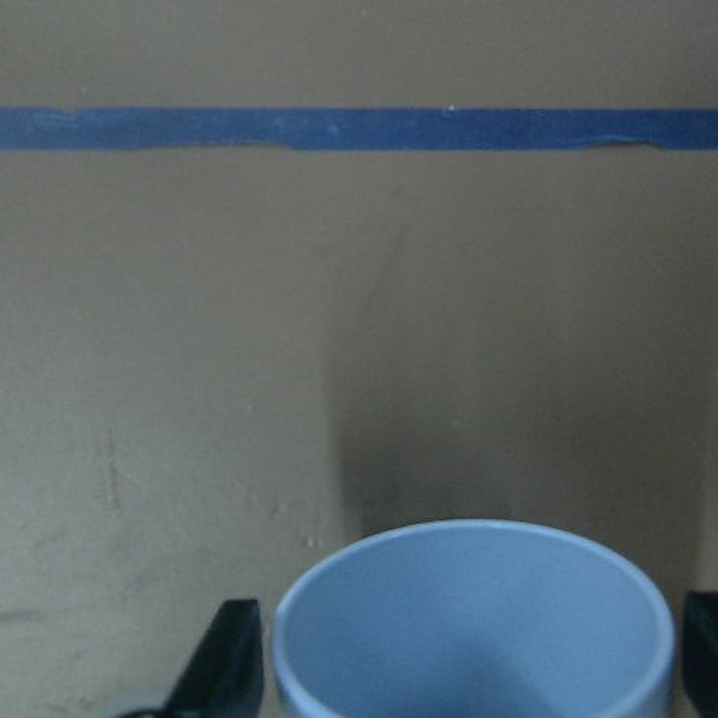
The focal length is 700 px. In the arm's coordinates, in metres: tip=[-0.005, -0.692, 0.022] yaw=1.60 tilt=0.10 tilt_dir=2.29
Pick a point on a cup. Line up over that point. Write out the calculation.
Cup: pixel (440, 620)
Spot straight below the gripper: (464, 600)
Error right in the picture ≈ -0.006 m
Error up in the picture ≈ -0.004 m
Picture right, in the arm's axes = (cos(yaw), sin(yaw)) = (cos(1.60), sin(1.60)) = (-0.029, 1.000)
Picture up, in the arm's axes = (-sin(yaw), cos(yaw)) = (-1.000, -0.029)
Move = error right * picture right + error up * picture up = -0.006 * (-0.029, 1.000) + (-0.004) * (-1.000, -0.029) = (0.004, -0.006) m
New position = tip + move = (-0.005, -0.692) + (0.004, -0.006) = (-0.001, -0.698) m
Distance to move = sqrt(0.004^2 + (-0.006)^2) = 0.007 m
Lined up before moving (within 0.02 m)? 0.007 < 0.02, so yes
